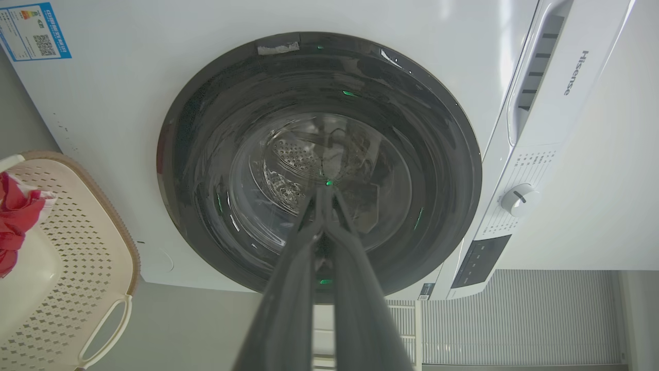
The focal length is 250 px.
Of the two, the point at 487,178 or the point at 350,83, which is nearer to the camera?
the point at 350,83

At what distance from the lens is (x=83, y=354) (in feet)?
1.224

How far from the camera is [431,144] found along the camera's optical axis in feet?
1.168

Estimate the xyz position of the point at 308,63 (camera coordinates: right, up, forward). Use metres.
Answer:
(-0.025, 0.138, 0.302)

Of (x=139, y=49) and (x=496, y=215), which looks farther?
(x=496, y=215)

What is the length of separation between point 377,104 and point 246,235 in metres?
0.330

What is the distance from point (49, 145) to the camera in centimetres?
41.7

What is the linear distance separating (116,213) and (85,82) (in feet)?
0.690

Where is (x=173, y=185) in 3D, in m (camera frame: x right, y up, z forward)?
(-0.246, -0.011, 0.396)

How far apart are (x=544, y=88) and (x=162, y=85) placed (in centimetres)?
55.1

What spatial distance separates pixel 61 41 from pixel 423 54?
505 mm

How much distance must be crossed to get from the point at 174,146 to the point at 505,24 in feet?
1.542

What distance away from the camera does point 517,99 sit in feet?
1.170

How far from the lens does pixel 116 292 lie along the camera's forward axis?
1.465ft

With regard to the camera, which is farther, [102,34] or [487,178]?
[487,178]

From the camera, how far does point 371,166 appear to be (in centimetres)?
43.1

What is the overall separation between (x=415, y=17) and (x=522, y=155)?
0.960 ft

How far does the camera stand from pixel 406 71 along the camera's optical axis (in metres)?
0.303

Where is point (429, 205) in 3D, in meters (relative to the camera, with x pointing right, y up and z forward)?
(0.166, -0.045, 0.416)

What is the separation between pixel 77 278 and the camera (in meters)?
0.442

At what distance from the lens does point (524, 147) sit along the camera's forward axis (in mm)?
404
